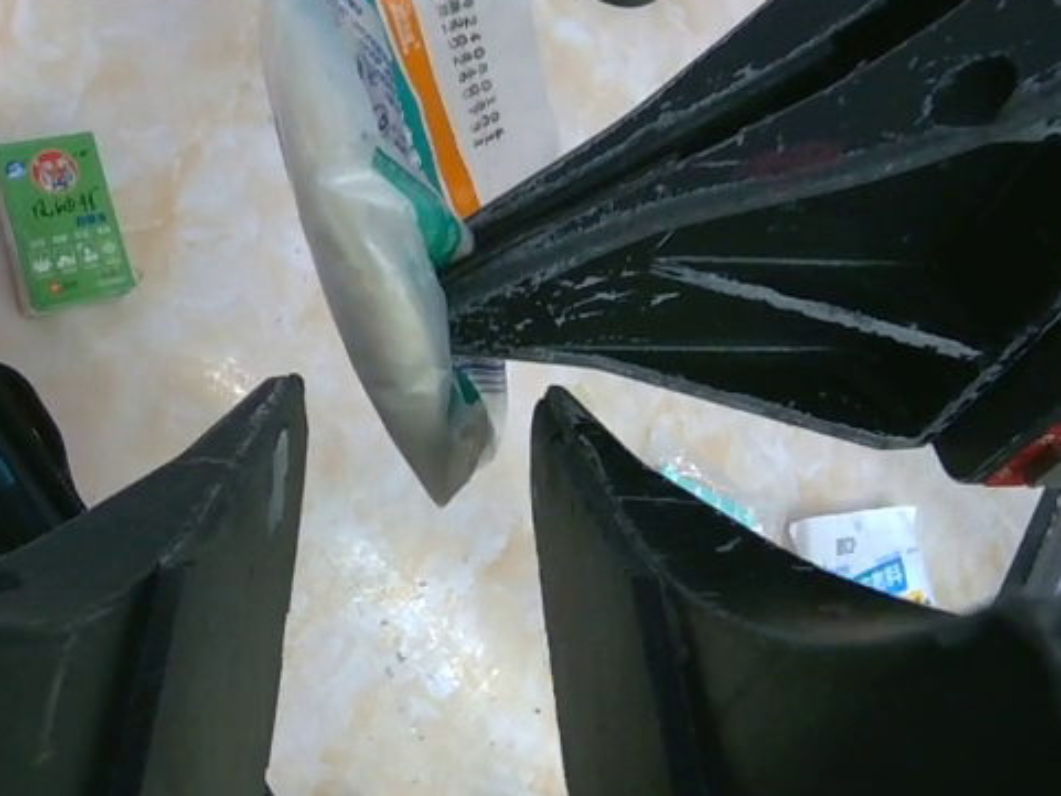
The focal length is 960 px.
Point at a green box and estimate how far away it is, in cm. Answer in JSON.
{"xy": [67, 243], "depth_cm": 31.7}
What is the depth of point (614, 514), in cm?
9.2
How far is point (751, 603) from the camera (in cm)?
6.9
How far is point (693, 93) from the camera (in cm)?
12.9
